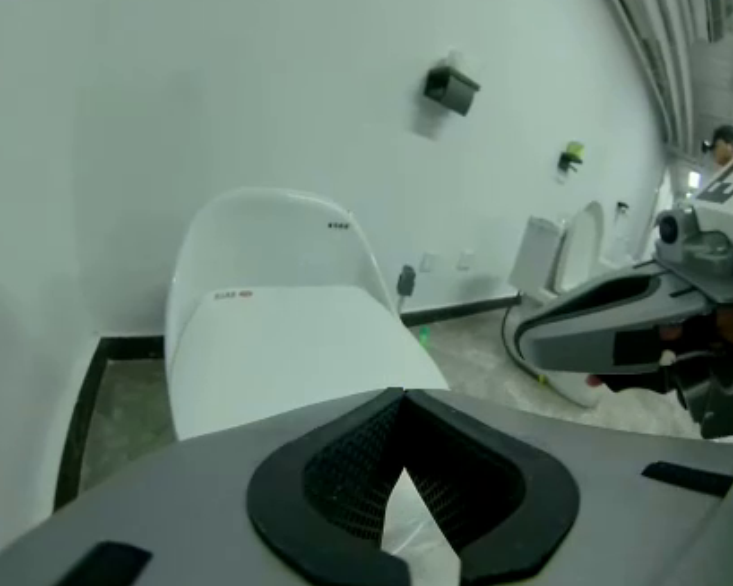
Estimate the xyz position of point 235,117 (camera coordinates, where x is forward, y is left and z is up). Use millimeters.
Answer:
(617, 370, 464)

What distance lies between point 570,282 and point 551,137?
87.1 cm

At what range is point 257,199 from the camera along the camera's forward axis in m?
0.489

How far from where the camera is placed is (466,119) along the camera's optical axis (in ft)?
2.990

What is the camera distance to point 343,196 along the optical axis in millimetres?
873

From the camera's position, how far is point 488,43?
75.8 cm

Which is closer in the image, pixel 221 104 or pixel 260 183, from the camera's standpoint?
pixel 221 104

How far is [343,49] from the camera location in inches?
24.35

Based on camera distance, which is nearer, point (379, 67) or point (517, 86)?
point (379, 67)

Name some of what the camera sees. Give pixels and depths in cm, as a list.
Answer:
- lid [289,348]: 39.2 cm

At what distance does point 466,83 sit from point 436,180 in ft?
1.271

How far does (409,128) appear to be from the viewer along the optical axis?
0.841 meters

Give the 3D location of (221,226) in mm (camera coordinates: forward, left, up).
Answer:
(459, 266, 114)

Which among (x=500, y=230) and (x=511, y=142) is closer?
(x=511, y=142)

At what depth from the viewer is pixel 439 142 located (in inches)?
36.14

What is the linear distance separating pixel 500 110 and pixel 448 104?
412 millimetres

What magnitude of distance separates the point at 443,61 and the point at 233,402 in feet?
3.755

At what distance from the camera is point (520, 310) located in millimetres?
1224
